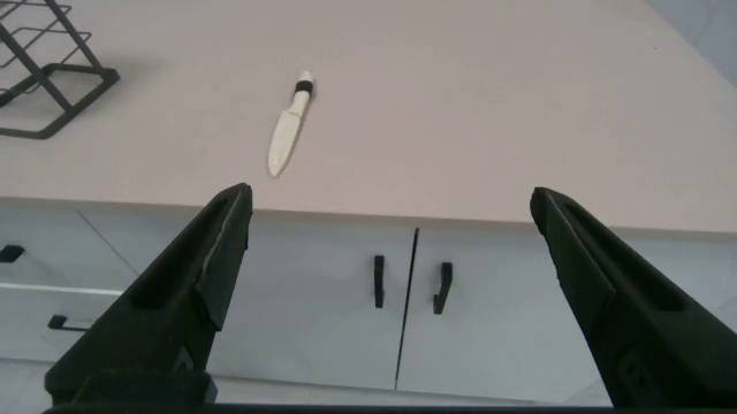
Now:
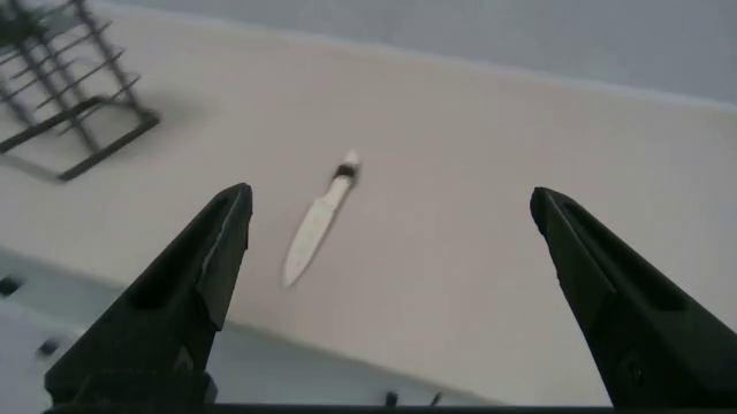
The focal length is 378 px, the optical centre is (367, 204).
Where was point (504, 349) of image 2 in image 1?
[458, 185]
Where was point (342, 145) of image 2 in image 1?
[297, 68]
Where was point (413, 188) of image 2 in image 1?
[365, 92]
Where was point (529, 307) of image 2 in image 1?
[472, 156]
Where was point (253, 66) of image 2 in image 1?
[196, 22]
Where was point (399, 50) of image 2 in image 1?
out of view
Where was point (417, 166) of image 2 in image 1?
[364, 76]
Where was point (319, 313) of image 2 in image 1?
[305, 189]
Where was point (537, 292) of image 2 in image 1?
[477, 146]
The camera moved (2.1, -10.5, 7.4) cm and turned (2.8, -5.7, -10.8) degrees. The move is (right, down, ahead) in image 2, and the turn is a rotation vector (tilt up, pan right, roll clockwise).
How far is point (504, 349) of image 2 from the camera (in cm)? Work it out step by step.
Match in image 1: (458, 185)
Lens distortion: small
Without the rotation = (458, 185) rotated by (-2.8, 5.7, 10.8) degrees = (499, 225)
Shift in y = 225 - 349 = -124 px
Pixels from centre = 225 - 204 = 21 px
Depth = (focal length * move down - pixels from centre * move ahead) / shift = (378 * (-10.5) - 21 * 7.4) / (-124) = (-3969 - 155.4) / (-124) = -4124.4 / (-124) = 33.3 cm
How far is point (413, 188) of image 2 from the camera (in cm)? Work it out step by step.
Match in image 1: (365, 92)
Lens distortion: small
Without the rotation = (365, 92) rotated by (-2.8, 5.7, 10.8) degrees = (422, 116)
Shift in y = 116 - 188 = -72 px
Pixels from centre = 116 - 204 = -88 px
Depth = (focal length * move down - pixels from centre * move ahead) / shift = (378 * (-10.5) - (-88) * 7.4) / (-72) = (-3969 - (-651.2)) / (-72) = -3317.8 / (-72) = 46.1 cm
